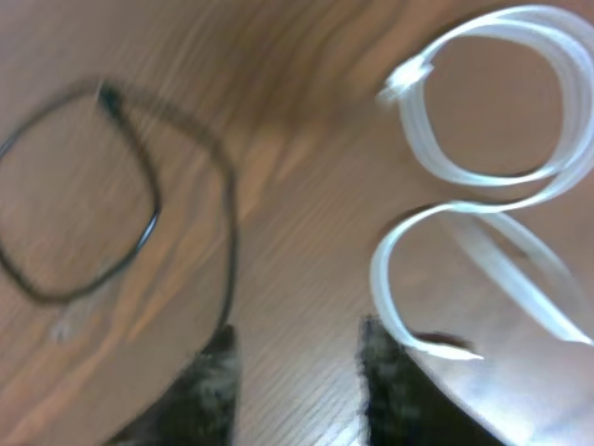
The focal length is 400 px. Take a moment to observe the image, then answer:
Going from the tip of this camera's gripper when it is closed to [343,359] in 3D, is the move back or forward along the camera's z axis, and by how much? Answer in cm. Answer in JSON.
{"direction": "forward", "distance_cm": 16.0}

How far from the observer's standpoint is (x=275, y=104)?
0.268 m

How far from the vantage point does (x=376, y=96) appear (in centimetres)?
25.7

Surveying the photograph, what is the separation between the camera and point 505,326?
23.9 cm

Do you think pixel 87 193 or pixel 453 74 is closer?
pixel 453 74

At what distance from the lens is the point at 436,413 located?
2.64 inches

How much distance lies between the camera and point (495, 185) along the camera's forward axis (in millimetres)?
243

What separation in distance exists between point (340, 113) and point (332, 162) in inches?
1.29

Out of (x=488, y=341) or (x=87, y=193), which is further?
(x=87, y=193)

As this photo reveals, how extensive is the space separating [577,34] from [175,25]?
0.259 metres

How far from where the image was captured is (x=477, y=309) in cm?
24.2

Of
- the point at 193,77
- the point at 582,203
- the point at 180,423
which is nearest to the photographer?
the point at 180,423

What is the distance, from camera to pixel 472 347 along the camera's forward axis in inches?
9.53

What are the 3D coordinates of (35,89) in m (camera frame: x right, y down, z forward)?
(-0.200, -0.102, 0.301)

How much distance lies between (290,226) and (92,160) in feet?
0.511

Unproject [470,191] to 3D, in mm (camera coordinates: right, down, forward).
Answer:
(106, -19, 245)

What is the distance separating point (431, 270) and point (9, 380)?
1.038 ft

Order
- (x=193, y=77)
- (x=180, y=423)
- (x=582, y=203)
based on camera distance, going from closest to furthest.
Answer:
(x=180, y=423)
(x=582, y=203)
(x=193, y=77)

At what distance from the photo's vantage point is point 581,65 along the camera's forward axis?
0.237 meters

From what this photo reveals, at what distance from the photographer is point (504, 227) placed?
0.241 metres

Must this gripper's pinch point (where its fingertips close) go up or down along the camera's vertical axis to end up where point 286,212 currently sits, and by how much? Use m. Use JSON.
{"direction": "up", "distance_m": 0.041}

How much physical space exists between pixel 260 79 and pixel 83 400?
0.260m

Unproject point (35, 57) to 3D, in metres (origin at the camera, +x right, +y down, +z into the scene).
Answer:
(-0.201, -0.127, 0.302)

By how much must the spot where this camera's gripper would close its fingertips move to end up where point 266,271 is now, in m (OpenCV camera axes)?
(-0.018, -0.002, 0.171)

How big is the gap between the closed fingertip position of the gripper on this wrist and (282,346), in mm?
174

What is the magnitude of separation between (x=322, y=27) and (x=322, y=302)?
18.0 cm
